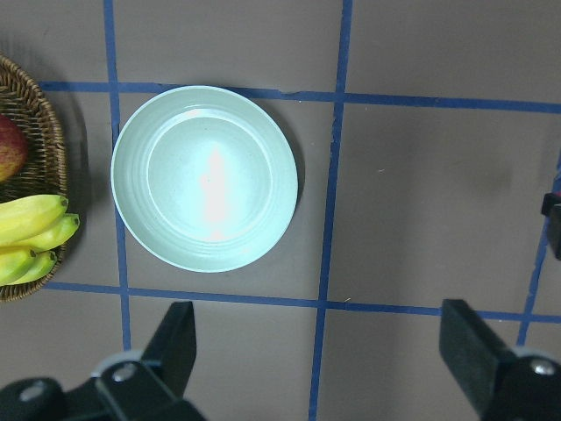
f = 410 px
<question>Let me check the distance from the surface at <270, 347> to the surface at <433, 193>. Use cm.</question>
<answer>Somewhere around 26.6cm.</answer>
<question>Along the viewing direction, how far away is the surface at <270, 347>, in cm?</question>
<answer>Looks like 50.3cm.</answer>
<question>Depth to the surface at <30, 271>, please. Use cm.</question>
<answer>It's 41.3cm away.</answer>
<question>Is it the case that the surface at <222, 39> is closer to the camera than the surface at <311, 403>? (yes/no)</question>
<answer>Yes.</answer>
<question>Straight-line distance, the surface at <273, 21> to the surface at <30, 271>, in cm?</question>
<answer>35.1cm</answer>
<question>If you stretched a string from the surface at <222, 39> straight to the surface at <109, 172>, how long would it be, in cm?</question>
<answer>Somewhere around 19.0cm.</answer>
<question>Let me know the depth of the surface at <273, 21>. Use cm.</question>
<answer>Looks like 40.7cm.</answer>
